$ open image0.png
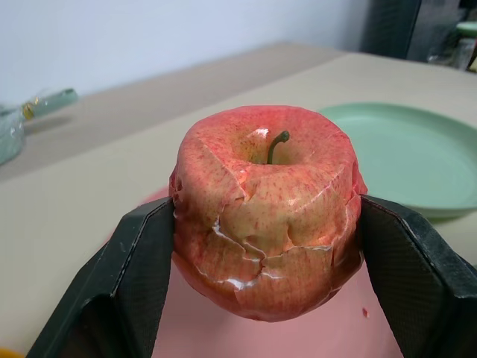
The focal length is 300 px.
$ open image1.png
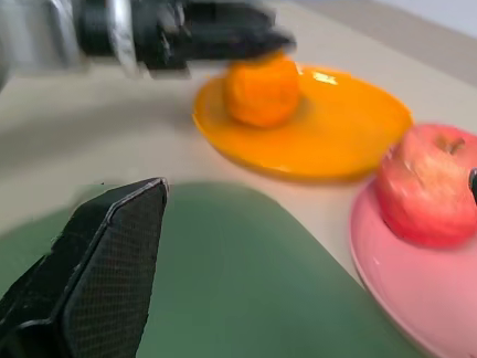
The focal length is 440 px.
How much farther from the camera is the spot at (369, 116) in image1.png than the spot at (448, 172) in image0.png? 14.1 cm
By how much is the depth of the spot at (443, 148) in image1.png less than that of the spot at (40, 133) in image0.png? 12.8 cm
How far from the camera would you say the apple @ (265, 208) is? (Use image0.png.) roughly 7.5 cm
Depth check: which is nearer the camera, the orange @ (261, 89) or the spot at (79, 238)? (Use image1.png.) the spot at (79, 238)
